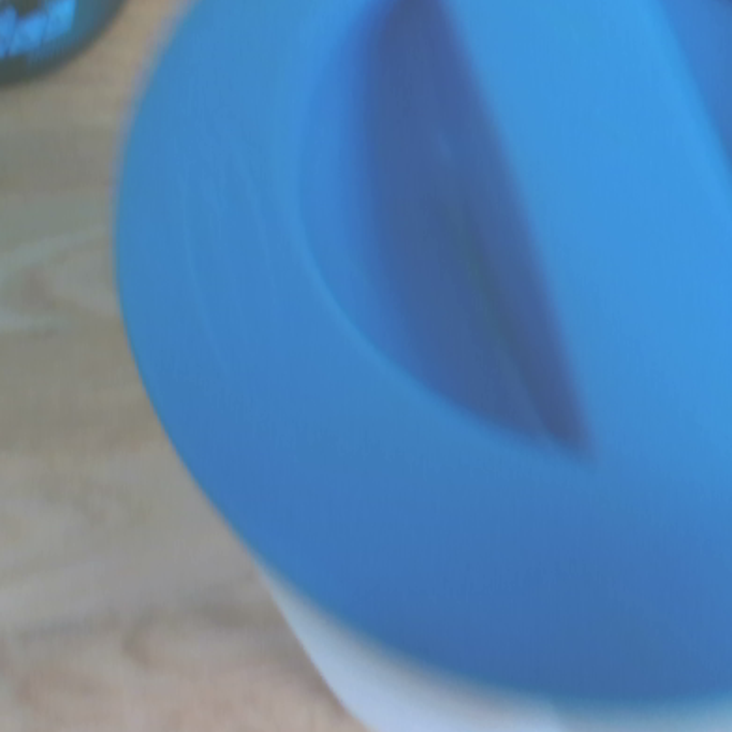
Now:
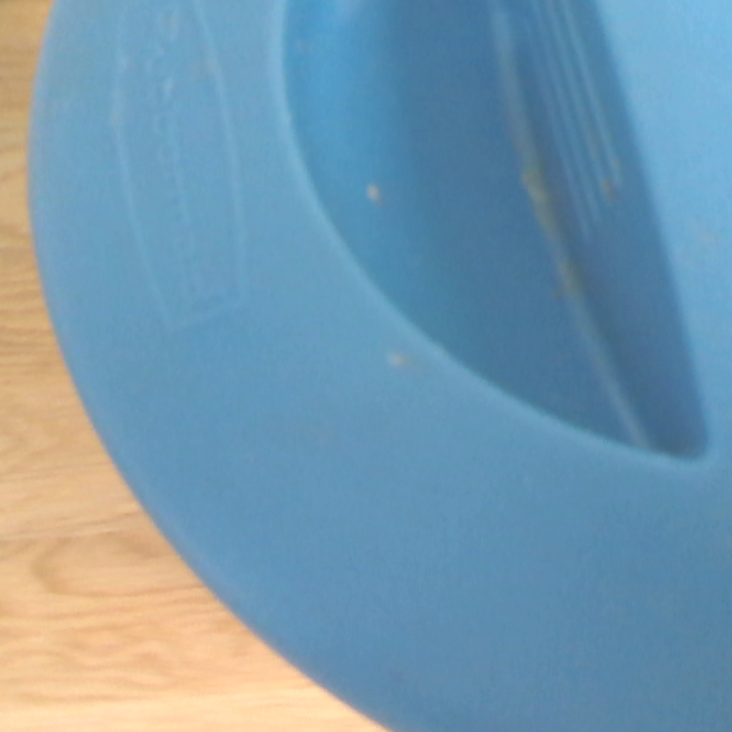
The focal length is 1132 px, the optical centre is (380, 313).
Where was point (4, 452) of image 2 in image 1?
[84, 531]
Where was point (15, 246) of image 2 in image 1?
[77, 324]
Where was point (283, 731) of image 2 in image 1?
out of view
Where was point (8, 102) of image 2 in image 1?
[62, 183]
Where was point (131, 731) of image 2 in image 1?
out of view
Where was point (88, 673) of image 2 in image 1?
out of view
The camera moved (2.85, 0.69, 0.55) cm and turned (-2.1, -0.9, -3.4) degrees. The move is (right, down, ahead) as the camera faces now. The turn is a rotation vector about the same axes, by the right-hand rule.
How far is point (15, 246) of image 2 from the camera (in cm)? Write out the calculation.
In image 1: (77, 324)
Lens distortion: small
Without the rotation = (77, 324) rotated by (2.1, 0.9, 3.4) degrees = (97, 265)
Parallax in x = 97 - 15 = 82 px
Pixels from centre = 97 - 380 = -283 px
Depth = (focal length * move right - pixels from centre * move ahead) / parallax = (1132 * 2.85 - (-283) * 0.55) / 82 = (3226.2 - (-155.65)) / 82 = 3381.85 / 82 = 41.2 cm
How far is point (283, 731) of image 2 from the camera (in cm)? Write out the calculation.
In image 1: out of view, so can't triangulate
Estimated depth ~ 36.0 cm
